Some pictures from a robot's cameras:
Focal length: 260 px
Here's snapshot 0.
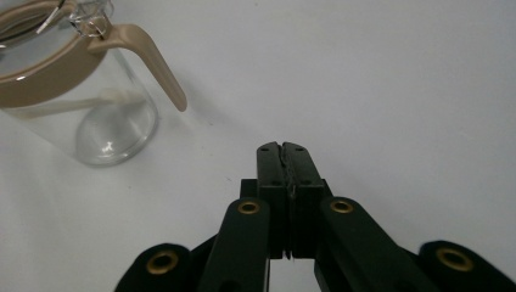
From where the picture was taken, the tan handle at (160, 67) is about 15.8 centimetres away.
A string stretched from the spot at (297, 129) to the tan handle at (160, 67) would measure 10.6 centimetres.
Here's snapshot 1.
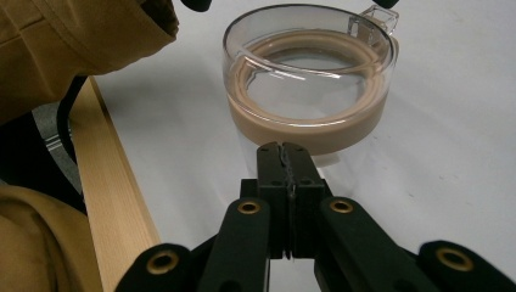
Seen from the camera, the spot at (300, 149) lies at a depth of 10.4 centimetres.
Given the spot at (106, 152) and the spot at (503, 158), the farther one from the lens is the spot at (106, 152).
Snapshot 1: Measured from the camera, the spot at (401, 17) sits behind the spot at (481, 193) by 14.0 centimetres.
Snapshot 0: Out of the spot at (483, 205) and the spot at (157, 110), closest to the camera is the spot at (483, 205).
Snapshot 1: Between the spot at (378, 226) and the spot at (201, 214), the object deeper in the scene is the spot at (201, 214).
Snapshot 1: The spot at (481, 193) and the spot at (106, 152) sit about 29.5 centimetres from each other.
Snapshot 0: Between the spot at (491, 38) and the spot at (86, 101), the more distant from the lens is the spot at (491, 38).
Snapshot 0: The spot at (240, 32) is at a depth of 27.3 centimetres.
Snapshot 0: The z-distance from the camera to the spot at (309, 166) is 9.0 centimetres.
